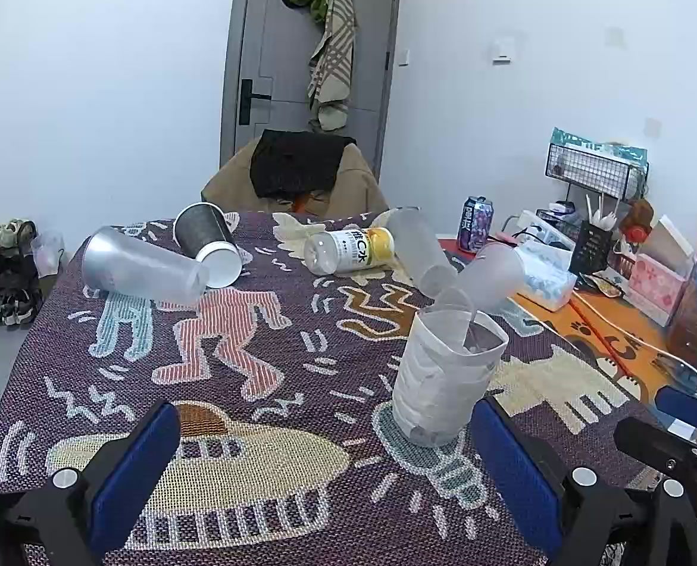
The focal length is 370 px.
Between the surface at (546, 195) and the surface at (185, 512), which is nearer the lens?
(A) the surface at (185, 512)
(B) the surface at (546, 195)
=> (A)
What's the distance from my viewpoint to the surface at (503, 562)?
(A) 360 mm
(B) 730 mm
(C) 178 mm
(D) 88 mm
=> (C)
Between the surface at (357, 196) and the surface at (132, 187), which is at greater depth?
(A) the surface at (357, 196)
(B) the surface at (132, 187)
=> (B)
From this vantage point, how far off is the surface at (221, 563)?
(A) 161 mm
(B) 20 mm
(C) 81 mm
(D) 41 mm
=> (A)
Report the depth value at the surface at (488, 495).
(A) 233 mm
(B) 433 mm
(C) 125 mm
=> (A)
